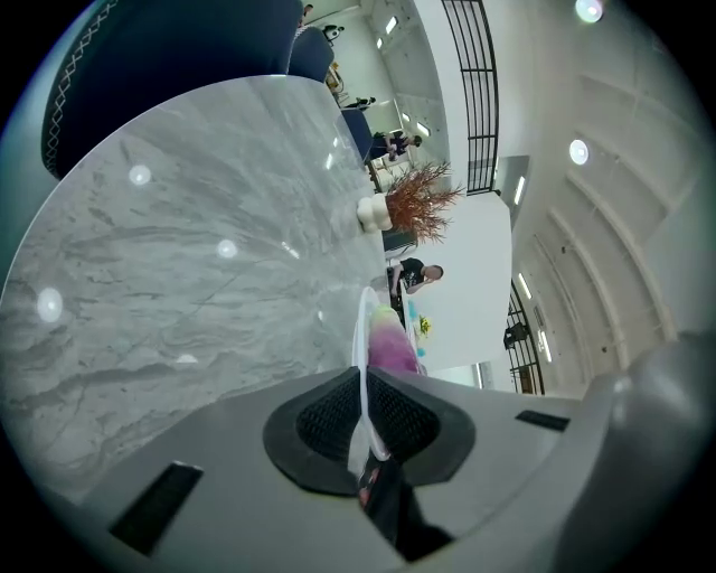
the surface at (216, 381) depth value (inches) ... 2.8
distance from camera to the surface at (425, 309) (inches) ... 117.3
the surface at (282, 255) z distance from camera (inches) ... 5.9
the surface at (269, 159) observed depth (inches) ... 5.6
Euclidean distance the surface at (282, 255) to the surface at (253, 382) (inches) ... 4.3
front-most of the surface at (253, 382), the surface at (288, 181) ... surface at (253, 382)
